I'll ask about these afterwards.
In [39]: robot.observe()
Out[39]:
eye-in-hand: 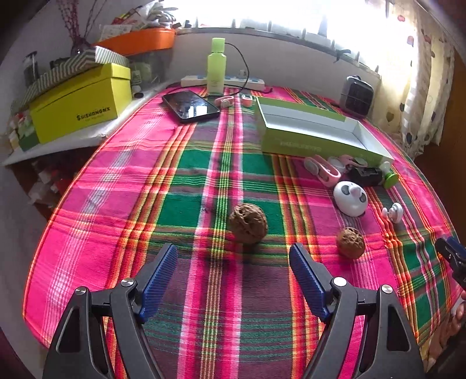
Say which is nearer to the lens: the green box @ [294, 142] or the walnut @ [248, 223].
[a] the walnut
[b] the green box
[a]
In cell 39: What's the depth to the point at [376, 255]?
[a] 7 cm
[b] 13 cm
[b]
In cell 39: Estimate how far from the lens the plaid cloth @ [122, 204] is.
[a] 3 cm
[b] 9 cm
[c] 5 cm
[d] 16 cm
[d]
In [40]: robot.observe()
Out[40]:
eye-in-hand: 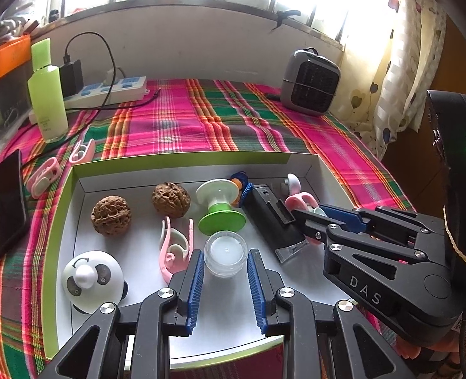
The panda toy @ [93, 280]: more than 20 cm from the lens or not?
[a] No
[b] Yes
[a]
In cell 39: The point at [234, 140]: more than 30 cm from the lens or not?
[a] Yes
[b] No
[b]
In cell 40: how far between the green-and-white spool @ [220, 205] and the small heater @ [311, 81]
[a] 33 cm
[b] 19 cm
[a]
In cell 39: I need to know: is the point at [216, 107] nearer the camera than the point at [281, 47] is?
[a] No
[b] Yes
[b]
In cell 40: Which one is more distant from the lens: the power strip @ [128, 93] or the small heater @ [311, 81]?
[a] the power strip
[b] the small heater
[b]
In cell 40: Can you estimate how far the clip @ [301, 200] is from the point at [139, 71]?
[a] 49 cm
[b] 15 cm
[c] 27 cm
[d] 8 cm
[a]
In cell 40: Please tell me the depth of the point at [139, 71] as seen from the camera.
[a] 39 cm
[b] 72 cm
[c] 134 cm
[a]
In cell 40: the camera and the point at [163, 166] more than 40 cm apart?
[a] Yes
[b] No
[b]
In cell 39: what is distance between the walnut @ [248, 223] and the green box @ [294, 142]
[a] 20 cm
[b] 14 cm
[b]
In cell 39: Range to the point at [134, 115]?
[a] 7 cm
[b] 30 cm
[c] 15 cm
[b]
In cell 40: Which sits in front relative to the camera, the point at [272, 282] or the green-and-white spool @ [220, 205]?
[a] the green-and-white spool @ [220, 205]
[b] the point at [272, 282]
[b]
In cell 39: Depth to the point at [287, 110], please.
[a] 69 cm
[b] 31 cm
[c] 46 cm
[b]
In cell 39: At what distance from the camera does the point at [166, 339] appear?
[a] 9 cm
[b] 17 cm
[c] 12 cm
[a]
